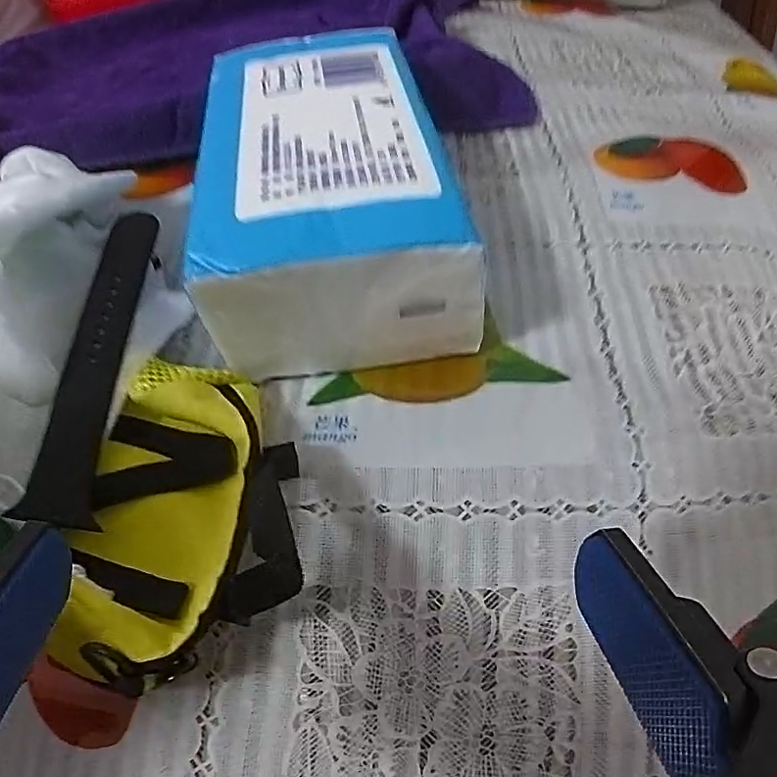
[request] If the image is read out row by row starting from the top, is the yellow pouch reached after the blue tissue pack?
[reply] Yes
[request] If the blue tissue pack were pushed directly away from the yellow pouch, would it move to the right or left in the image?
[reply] Right
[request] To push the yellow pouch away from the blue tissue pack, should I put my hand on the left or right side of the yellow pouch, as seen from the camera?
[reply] Right
